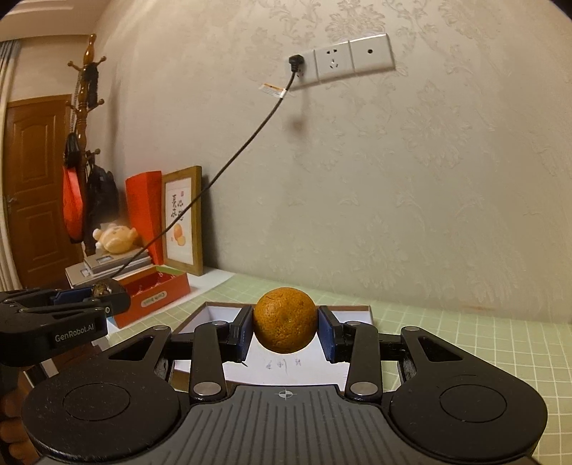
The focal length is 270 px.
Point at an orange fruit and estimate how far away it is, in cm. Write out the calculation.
Position in the image: (285, 317)
Opposite edges: (285, 287), (285, 353)
Size in the image = 353 - 287 = 66 px
Physical size ≈ 3.2 cm
Depth = focal length * physical size / size in the image = 270 * 3.2 / 66 = 13.1 cm
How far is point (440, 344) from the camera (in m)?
0.074
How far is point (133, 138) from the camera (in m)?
1.107
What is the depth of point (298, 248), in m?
0.679
